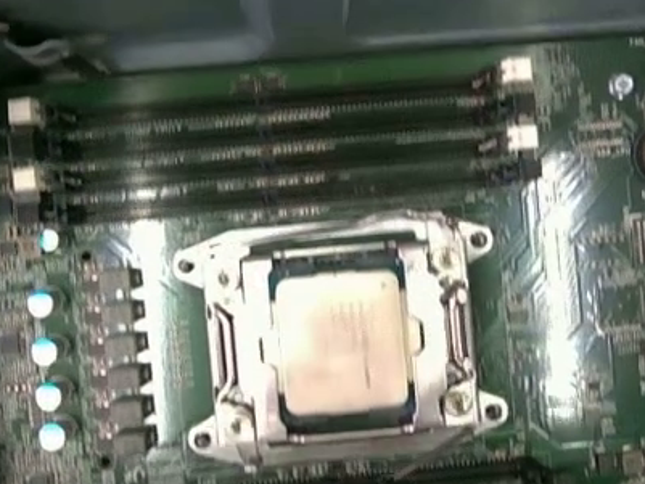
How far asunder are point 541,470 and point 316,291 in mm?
90

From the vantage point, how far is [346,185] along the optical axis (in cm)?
20.7

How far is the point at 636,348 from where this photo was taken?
0.21 meters

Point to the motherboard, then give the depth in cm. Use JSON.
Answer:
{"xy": [632, 352], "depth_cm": 20.7}

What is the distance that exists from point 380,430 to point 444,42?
0.13m

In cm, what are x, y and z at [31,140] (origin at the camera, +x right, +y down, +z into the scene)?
(-8.5, -3.0, 19.0)

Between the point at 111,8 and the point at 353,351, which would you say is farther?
the point at 353,351

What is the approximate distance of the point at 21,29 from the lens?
7.05 inches

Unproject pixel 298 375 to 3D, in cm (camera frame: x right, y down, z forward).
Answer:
(-0.7, 4.2, 19.9)

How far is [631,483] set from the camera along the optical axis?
0.20m

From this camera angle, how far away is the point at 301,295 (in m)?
0.20

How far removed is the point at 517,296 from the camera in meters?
0.21

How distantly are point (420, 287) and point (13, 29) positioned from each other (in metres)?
0.14

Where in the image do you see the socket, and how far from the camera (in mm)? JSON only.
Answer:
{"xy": [340, 335], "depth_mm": 199}

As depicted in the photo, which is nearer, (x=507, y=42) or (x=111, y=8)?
(x=111, y=8)

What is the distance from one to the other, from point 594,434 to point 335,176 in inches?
4.77

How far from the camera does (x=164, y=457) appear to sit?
205mm

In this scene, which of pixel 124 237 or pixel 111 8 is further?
pixel 124 237

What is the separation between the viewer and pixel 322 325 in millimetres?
200
